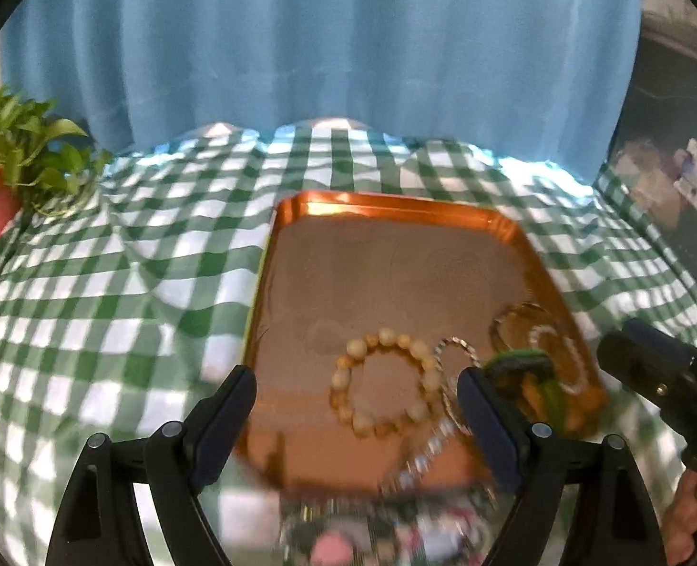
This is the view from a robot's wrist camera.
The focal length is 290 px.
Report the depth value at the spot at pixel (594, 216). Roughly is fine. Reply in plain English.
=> Its depth is about 33 cm.
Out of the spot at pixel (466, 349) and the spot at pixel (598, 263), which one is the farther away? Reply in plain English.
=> I think the spot at pixel (598, 263).
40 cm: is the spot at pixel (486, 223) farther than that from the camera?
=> No
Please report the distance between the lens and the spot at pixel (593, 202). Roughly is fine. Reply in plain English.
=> The spot at pixel (593, 202) sits about 39 cm away.
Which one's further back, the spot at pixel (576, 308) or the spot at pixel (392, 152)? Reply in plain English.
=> The spot at pixel (392, 152) is the farther one.
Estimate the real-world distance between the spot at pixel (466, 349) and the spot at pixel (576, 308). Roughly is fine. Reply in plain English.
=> That's roughly 14 cm.
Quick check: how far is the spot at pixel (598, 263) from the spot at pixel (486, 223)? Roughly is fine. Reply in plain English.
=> It's about 16 cm.
